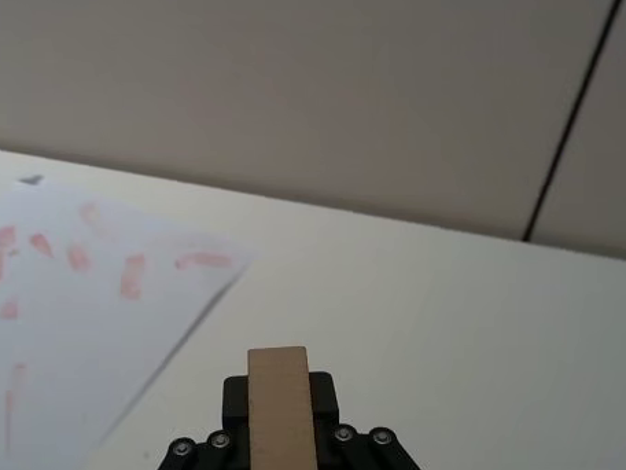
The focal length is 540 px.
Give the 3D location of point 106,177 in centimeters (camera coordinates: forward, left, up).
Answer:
(39.8, 15.6, 4.3)

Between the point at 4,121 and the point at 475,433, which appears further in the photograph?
the point at 4,121

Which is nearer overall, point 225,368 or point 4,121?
point 225,368

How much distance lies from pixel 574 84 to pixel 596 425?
0.686 ft

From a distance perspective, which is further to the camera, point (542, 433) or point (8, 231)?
point (8, 231)

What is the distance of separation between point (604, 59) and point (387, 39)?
0.132 meters

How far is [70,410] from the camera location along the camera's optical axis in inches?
9.96

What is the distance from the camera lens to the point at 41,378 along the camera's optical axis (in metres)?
0.264

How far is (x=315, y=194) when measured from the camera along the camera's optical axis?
1.443 ft

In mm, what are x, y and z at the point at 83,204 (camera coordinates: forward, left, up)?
(370, 163, 22)

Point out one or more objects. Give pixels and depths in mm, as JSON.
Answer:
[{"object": "stamp", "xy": [279, 423], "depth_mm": 143}]

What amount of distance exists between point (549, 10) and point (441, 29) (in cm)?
6.3

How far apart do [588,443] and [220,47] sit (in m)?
0.334

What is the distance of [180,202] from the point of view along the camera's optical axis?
37.9cm

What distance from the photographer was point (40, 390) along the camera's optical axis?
0.259 meters

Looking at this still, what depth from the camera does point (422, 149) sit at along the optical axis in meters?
0.401

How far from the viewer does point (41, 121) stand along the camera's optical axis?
45.4 cm

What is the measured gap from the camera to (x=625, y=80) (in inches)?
13.81
